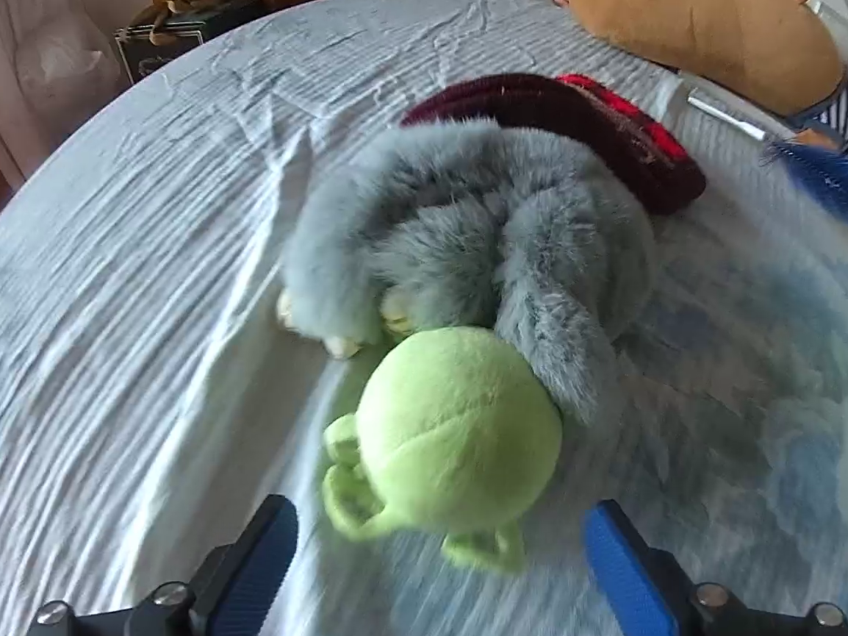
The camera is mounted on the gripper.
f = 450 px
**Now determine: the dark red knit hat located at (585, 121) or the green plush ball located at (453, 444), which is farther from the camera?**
The dark red knit hat is more distant.

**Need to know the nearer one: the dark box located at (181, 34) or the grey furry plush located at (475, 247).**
The grey furry plush is nearer.

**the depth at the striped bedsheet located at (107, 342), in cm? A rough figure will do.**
Roughly 18 centimeters from the viewpoint.

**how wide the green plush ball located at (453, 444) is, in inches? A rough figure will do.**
I'd say 3 inches.

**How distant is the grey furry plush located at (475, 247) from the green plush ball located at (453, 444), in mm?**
Roughly 64 millimeters in a straight line.

